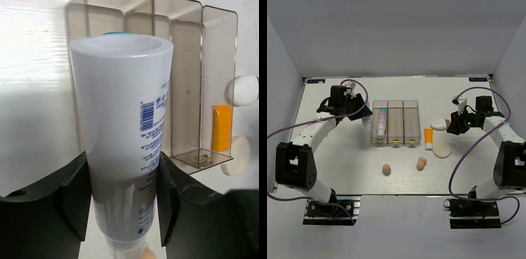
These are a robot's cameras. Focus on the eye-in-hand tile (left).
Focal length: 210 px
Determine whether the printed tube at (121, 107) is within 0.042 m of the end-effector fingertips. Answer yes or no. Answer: No.
